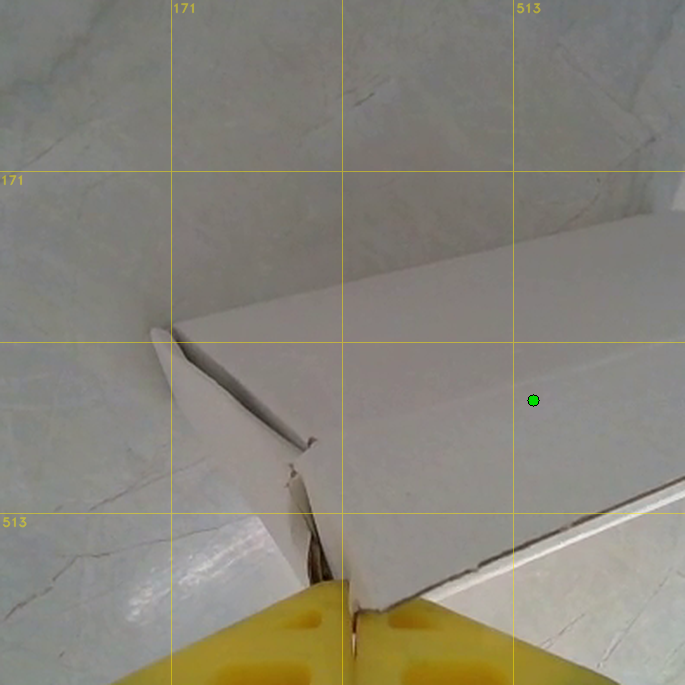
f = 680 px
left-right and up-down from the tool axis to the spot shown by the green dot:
right 3 cm, up 2 cm
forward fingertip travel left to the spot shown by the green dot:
3 cm
